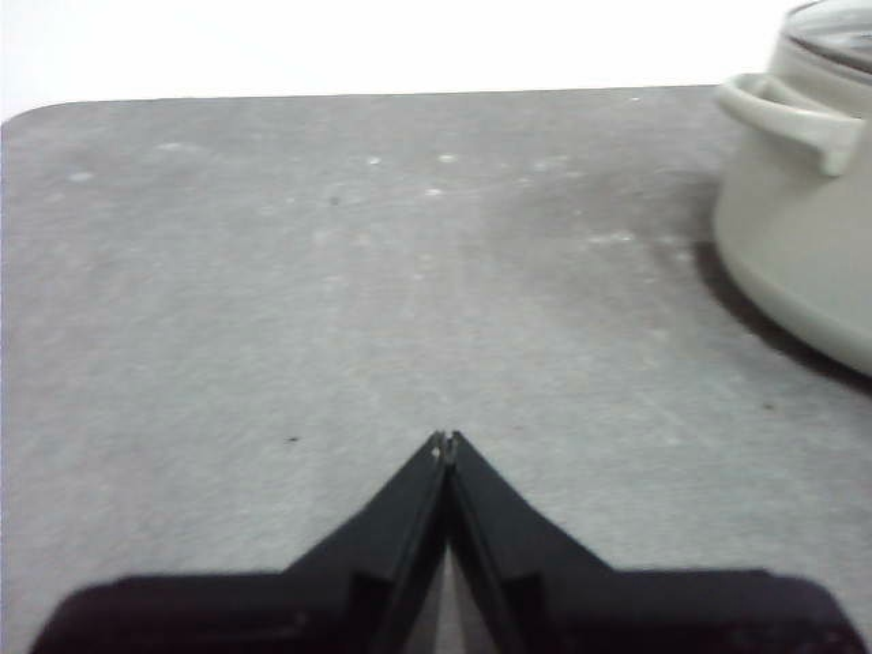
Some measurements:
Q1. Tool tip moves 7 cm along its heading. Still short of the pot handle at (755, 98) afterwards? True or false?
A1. True.

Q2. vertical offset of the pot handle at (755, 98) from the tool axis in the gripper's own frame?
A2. Up: 7.0 cm.

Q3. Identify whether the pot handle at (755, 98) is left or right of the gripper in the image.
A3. Right.

